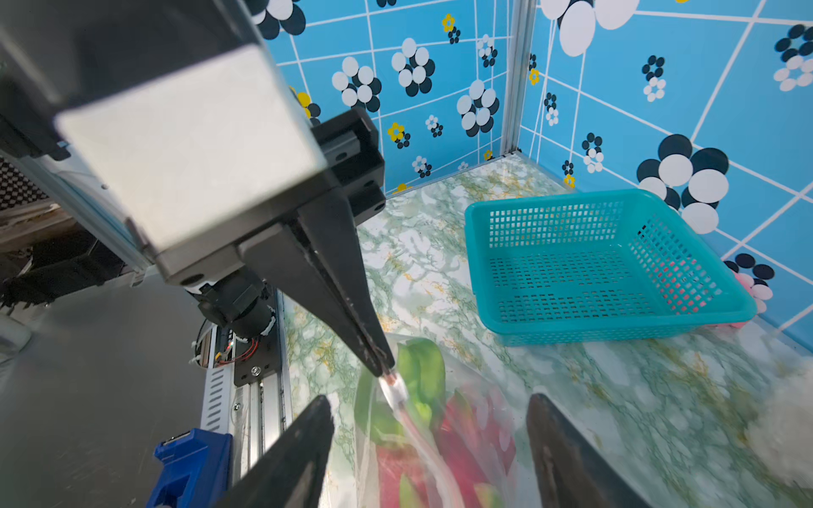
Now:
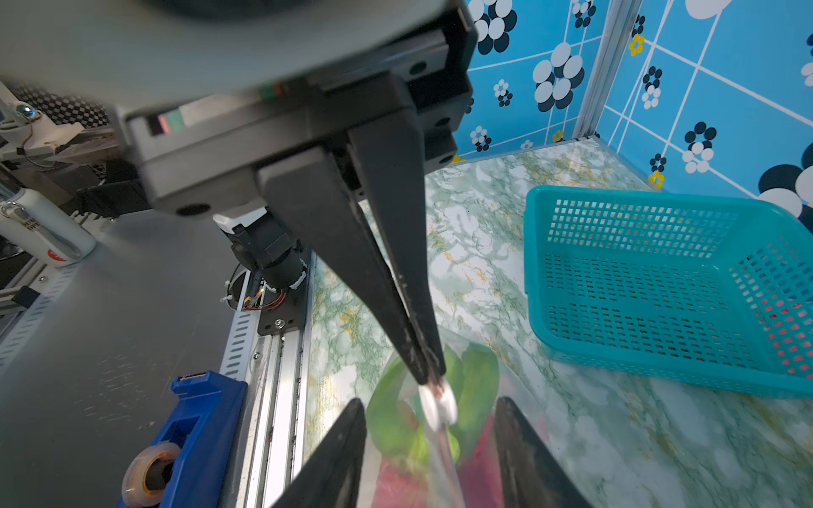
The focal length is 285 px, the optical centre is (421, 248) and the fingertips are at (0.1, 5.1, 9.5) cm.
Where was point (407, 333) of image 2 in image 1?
[360, 339]
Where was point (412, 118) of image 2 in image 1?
[339, 193]
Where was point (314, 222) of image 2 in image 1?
[281, 272]
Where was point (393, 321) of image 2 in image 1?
[347, 332]
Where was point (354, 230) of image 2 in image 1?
[310, 273]
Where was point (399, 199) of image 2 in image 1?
[338, 247]
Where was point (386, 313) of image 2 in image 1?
[341, 327]
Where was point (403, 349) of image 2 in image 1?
[359, 352]
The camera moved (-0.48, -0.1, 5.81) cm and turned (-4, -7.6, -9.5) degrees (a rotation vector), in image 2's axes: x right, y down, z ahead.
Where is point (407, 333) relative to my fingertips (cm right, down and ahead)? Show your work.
Match in image 1: (360, 339)
Lens distortion: small, but non-square pixels can throw off triangulation
Depth by eye ≈ 9.6 cm
Right of the camera ≈ -0.5 cm
Down from the camera ≈ 2.7 cm
Offset = (right, down, depth) - fingertips = (-0.5, 2.7, 9.6) - (0.1, 5.1, 9.5) = (-0.6, -2.4, 0.1) cm
Between the fingers? no
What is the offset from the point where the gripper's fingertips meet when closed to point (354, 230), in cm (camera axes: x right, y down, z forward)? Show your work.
Match in image 1: (310, 273)
Lens distortion: small, but non-square pixels can throw off triangulation
Depth by eye ≈ 8.3 cm
Right of the camera = (x - centre x) × depth / focal length = (354 - 421) × 8.3 / 285 = -2.0 cm
Down from the camera = (y - centre y) × depth / focal length = (230 - 248) × 8.3 / 285 = -0.5 cm
Offset = (right, down, depth) - fingertips = (-2.0, -0.5, 8.3) - (0.1, 5.1, 9.5) = (-2.1, -5.6, -1.2) cm
Between the fingers? no
